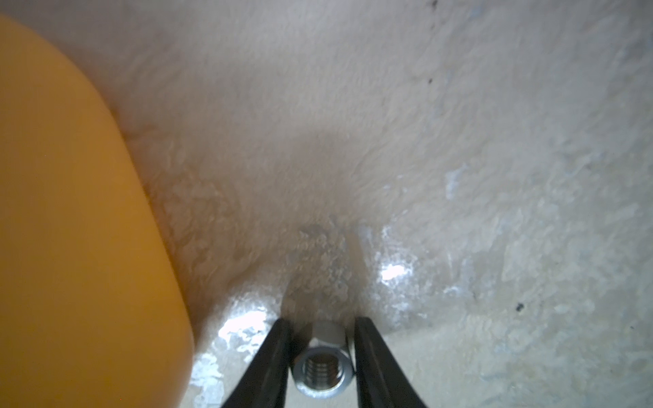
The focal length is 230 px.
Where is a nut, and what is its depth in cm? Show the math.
Pixel: (320, 363)
Edge pixels: (291, 366), (349, 353)
Size in the image = √((349 − 291)² + (366 − 353)²) = 59 px
Real size ≈ 2.2 cm
Depth = focal length × real size / size in the image = 230 × 2.2 / 59 = 8.6 cm
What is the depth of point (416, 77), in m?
0.079
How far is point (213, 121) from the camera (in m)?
0.080
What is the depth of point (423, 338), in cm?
10.2
